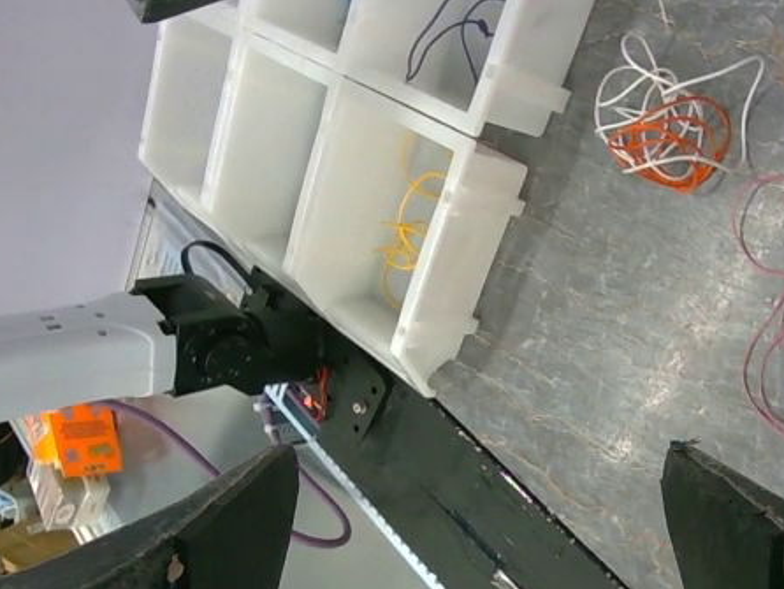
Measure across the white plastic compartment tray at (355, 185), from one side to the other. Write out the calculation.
Physical size ≈ 13.9 cm
Opposite edges: (300, 198), (484, 282)
Size in pixels = sqrt((484 - 300)^2 + (282 - 198)^2) = 202 px
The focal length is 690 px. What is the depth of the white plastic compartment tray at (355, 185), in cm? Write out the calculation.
Distance = focal length * physical size / size in pixels = 690 * 13.9 / 202 = 47.5 cm
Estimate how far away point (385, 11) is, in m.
0.43
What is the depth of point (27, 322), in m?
0.41
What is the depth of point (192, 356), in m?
0.47
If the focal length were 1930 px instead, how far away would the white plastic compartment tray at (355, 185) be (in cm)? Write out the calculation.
Distance = focal length * physical size / size in pixels = 1930 * 13.9 / 202 = 132.8 cm
